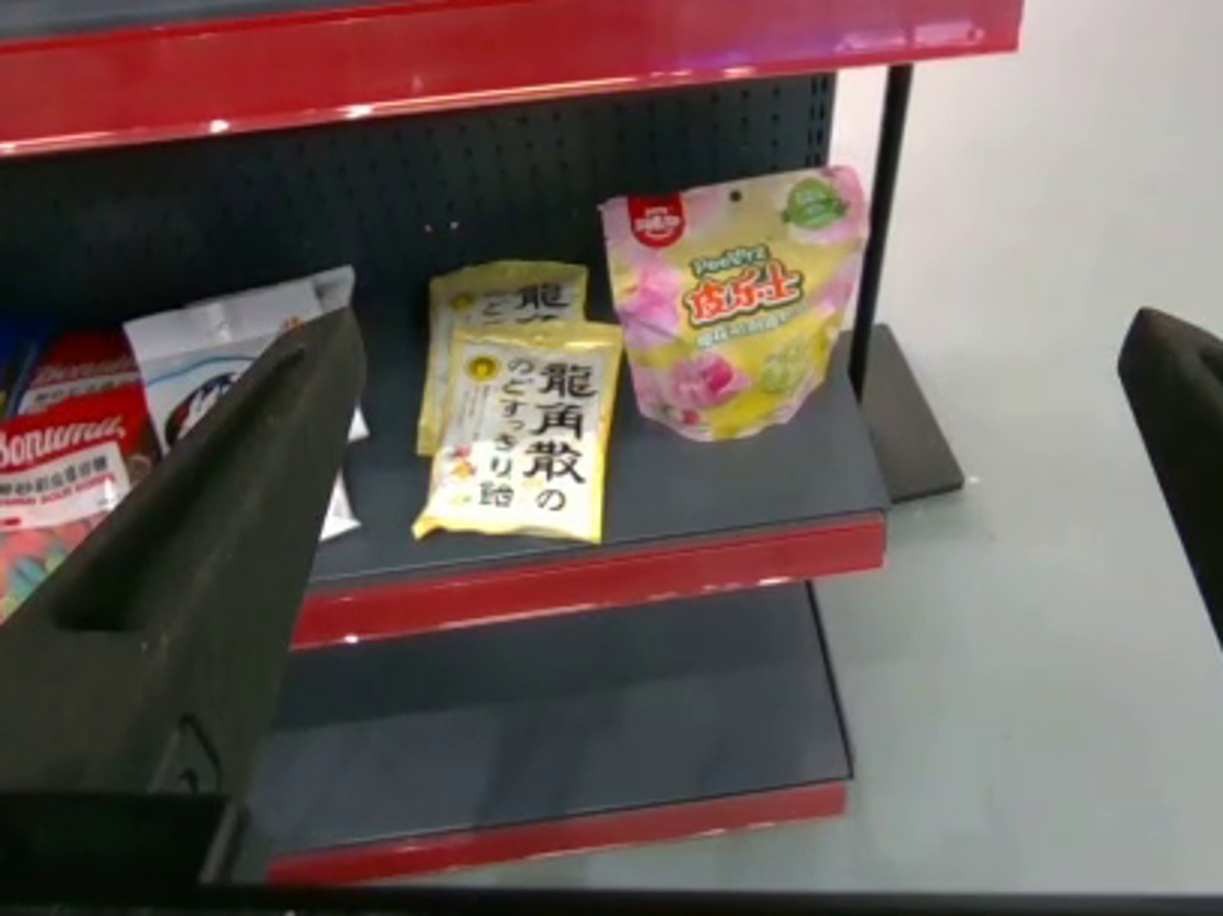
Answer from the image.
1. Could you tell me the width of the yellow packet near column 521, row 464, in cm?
12.1
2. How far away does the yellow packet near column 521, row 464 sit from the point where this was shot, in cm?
71.3
